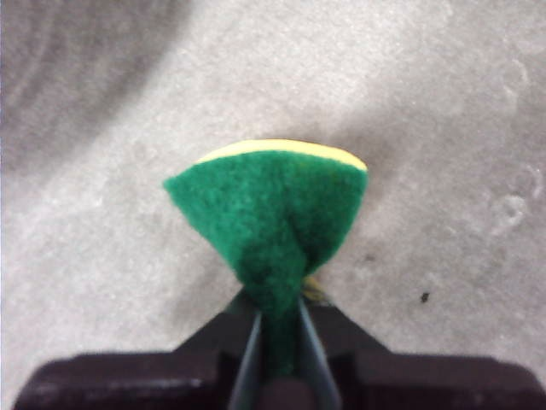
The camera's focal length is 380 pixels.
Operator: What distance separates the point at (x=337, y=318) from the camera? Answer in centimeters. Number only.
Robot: 9.8
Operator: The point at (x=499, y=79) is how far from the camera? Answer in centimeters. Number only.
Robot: 14.5
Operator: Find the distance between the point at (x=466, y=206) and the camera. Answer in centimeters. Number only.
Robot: 14.3
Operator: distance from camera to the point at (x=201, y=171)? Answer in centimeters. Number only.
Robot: 12.3
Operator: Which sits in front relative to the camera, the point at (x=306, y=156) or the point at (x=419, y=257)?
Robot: point at (x=306, y=156)
